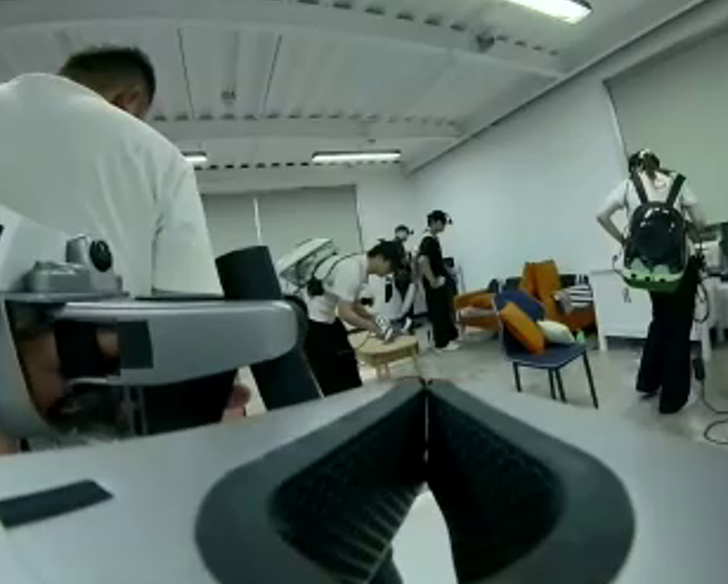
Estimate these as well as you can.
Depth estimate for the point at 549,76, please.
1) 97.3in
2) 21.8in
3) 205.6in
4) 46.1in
1
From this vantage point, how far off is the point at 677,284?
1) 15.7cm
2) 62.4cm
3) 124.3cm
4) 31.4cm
3
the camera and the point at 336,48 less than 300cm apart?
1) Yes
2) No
1
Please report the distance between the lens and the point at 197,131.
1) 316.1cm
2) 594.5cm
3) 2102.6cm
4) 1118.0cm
1
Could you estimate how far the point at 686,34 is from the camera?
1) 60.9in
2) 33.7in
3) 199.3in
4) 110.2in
1
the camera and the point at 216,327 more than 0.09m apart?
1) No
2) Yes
2
